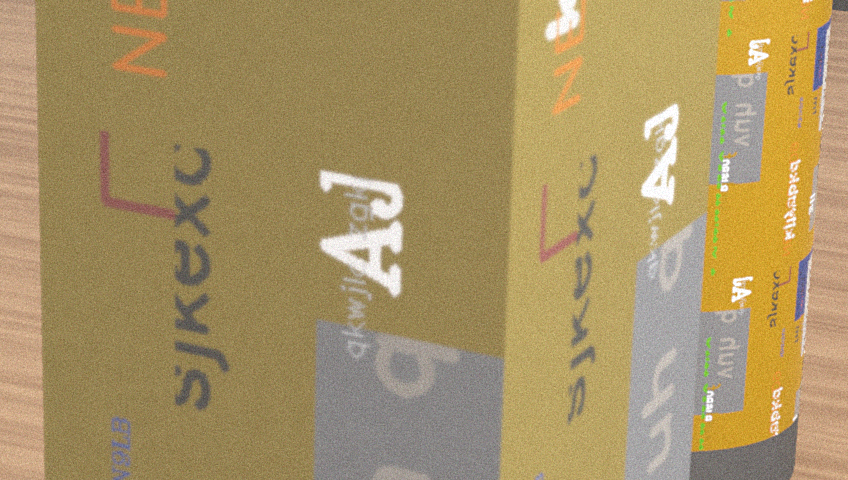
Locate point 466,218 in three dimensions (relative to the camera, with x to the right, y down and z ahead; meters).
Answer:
(0.005, -0.003, 0.337)

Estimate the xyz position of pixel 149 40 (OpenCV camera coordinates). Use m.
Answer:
(-0.036, -0.026, 0.352)

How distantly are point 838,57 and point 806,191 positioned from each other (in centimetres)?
40.5

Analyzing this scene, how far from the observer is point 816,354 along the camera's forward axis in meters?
0.699

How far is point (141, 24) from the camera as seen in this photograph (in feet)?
1.154

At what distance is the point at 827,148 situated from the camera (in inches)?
34.55

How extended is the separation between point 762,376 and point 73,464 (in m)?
0.254

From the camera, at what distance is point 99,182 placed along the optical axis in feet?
1.188

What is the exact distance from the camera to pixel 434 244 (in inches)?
13.39

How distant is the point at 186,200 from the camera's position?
356mm

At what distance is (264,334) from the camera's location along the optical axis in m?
0.356

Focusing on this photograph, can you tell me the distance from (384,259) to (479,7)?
3.7 centimetres

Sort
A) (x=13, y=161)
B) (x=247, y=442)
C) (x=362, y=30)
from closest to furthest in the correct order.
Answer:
1. (x=362, y=30)
2. (x=247, y=442)
3. (x=13, y=161)

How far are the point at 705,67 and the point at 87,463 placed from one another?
106 millimetres

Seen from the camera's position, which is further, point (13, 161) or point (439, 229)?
point (13, 161)

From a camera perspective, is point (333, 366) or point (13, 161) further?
point (13, 161)

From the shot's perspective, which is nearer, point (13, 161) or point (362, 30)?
point (362, 30)

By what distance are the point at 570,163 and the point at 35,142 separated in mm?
531

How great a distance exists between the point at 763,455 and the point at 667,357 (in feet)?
0.715

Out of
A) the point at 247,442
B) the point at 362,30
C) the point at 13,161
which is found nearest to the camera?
the point at 362,30

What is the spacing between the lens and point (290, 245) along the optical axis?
0.350 meters

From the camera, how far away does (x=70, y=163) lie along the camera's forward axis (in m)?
0.363

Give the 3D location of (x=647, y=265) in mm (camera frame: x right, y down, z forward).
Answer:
(32, 4, 381)
